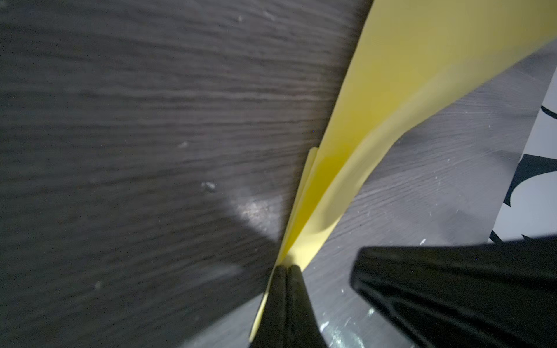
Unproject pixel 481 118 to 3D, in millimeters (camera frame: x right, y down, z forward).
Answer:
(199, -50, 183)

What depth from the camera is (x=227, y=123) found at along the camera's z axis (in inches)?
2.50

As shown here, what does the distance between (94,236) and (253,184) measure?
0.047m

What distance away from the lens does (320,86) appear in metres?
0.077

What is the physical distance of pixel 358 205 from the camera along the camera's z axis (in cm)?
11.7

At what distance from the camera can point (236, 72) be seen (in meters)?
0.060

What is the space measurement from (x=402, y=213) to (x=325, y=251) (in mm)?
79

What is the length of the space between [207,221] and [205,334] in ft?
0.164

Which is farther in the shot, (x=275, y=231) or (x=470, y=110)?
(x=470, y=110)

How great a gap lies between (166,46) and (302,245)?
0.090 m

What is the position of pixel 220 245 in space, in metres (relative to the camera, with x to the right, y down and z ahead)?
(-0.022, 0.026, 0.076)

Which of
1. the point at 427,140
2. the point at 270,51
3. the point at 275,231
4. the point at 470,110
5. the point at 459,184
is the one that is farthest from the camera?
the point at 459,184

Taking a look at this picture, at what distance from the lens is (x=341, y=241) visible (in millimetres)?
119

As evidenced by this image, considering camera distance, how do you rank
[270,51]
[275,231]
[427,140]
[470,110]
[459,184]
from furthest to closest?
1. [459,184]
2. [470,110]
3. [427,140]
4. [275,231]
5. [270,51]

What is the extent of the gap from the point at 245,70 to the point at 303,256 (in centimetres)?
8.5

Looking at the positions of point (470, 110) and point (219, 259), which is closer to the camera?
point (219, 259)

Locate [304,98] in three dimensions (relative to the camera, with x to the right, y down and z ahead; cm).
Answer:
(1.0, -2.7, 7.4)

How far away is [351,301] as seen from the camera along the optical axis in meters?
0.149

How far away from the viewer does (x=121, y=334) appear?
0.220ft

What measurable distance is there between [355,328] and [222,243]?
0.159 m

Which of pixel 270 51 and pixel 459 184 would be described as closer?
pixel 270 51

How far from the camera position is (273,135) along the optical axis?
0.073 metres

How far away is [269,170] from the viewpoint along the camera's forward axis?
0.077 m
